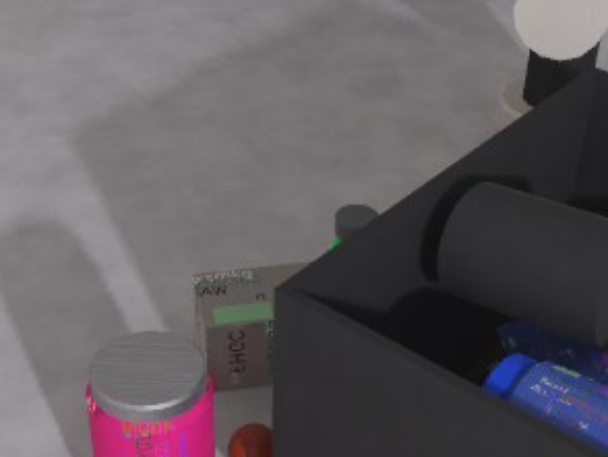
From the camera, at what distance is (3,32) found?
4.837 feet

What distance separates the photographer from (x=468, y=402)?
617 millimetres

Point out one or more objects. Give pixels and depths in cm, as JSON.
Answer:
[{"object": "mug", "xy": [551, 265], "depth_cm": 72.1}]

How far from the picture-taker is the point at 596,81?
92.3 centimetres

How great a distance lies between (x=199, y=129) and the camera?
1278 mm

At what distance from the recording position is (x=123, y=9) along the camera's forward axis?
5.038 ft
